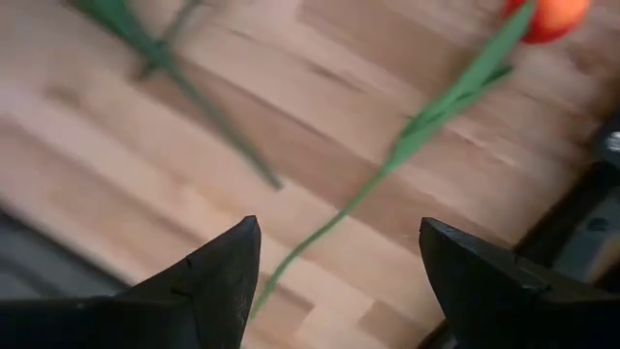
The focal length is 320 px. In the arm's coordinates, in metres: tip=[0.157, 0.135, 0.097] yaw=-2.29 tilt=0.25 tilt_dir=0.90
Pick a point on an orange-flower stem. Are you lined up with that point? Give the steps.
Orange-flower stem: pixel (425, 126)
Where the gripper would land: (374, 143)
Error right in the image ≈ 0.031 m
Error up in the image ≈ 0.014 m
Image right, in the arm's axes = (cos(yaw), sin(yaw)) = (cos(-2.29), sin(-2.29)) = (-0.659, -0.752)
Image up, in the arm's axes = (-sin(yaw), cos(yaw)) = (0.752, -0.659)
Move = error right * image right + error up * image up = 0.031 * (-0.659, -0.752) + 0.014 * (0.752, -0.659) = (-0.010, -0.033) m
Target = tip + move = (0.157, 0.135) + (-0.010, -0.033) = (0.147, 0.102) m
Distance to move = sqrt((-0.010)^2 + (-0.033)^2) = 0.034 m
Lined up (within 0.02 m)? 0.034 >= 0.02, so no
